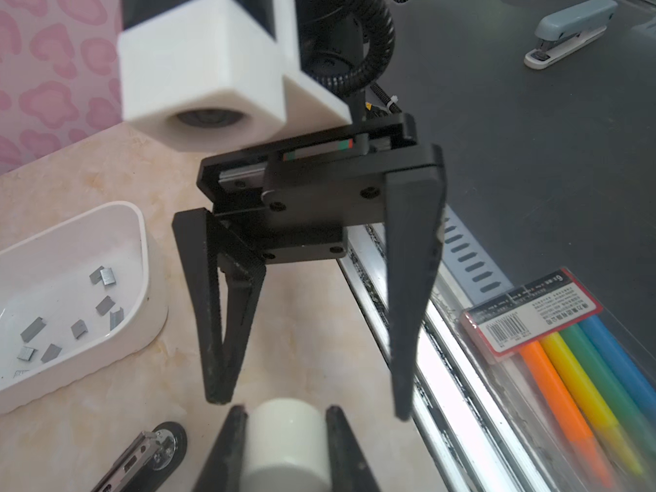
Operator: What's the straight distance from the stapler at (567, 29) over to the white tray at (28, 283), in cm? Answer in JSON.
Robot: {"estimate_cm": 72.0}
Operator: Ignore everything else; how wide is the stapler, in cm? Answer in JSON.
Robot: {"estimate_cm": 5.4}
